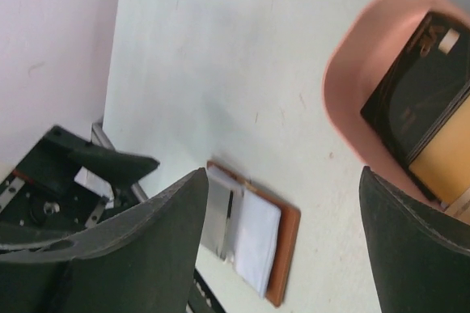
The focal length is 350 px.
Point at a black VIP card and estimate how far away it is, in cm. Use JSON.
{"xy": [446, 60], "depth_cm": 21.0}
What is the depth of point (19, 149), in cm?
70.9
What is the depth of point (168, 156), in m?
0.518
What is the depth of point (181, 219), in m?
0.110
